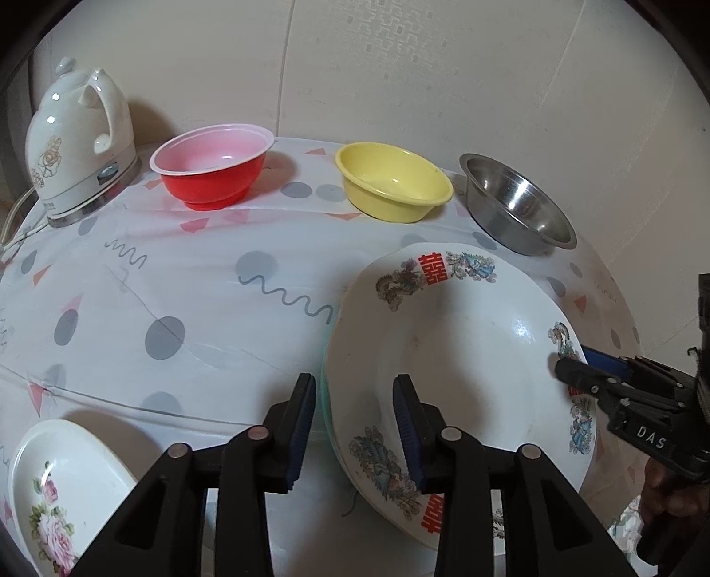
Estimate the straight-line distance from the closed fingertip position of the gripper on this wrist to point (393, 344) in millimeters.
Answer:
32

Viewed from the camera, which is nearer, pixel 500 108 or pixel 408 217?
pixel 408 217

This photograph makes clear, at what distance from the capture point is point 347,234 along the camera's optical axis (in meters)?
0.22

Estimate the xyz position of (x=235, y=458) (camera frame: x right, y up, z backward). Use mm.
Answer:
(-34, -44, -66)

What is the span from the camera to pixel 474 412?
5.90 inches

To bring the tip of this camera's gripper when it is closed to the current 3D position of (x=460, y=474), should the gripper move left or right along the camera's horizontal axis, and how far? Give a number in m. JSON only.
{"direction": "right", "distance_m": 0.030}

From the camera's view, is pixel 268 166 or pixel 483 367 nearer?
pixel 483 367

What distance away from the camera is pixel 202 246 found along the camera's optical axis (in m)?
0.19

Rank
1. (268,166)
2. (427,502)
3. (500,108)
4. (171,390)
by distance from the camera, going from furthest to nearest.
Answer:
(500,108) > (268,166) > (171,390) > (427,502)

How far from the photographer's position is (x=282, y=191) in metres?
0.24

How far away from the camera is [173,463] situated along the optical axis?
6.0 cm

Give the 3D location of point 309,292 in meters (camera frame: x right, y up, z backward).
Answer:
(-0.029, 0.012, -0.183)

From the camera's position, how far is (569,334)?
0.17 meters

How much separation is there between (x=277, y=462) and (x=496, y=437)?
0.14 m

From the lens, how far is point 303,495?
0.374 feet

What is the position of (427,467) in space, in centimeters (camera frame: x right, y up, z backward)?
(2.2, -4.6, -6.8)

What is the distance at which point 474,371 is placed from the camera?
0.538 ft

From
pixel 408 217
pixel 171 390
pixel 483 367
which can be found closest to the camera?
pixel 171 390

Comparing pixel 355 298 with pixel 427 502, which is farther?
pixel 355 298

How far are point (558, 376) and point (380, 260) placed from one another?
0.503 feet

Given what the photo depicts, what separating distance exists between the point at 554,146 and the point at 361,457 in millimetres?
562

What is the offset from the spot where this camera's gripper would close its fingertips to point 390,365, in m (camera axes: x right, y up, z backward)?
(0.020, 0.005, -0.011)

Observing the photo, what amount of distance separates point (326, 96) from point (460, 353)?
346 mm

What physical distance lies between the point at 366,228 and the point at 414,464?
0.651 ft

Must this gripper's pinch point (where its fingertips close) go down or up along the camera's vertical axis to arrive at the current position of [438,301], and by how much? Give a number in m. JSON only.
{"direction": "up", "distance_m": 0.040}

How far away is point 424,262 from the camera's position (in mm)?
174

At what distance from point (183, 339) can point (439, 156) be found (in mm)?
420
